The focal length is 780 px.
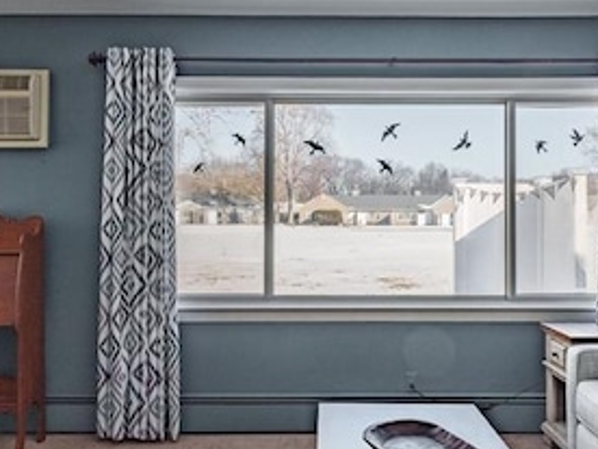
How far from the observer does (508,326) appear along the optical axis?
172 inches

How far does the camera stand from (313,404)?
4381mm

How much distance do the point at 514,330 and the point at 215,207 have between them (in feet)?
6.08

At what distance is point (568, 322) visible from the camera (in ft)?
14.2

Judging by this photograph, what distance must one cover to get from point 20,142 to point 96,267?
0.80 metres

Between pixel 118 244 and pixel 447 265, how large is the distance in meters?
1.87

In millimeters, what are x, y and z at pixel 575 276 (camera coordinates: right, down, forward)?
(1604, 302, 4428)

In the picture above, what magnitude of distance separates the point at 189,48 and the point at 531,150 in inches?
80.2

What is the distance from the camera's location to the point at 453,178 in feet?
14.7

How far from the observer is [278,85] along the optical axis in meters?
4.40

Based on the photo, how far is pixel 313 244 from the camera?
450 cm

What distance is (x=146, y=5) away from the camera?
13.9 ft

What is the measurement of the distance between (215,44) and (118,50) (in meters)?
0.53

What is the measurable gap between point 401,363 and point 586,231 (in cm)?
131

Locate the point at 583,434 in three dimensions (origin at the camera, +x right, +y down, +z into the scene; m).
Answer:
(1.26, 0.93, 3.37)

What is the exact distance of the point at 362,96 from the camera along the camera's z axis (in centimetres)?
445

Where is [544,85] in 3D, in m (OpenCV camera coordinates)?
(1.40, -0.79, 4.36)

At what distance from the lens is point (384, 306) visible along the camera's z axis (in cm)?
439
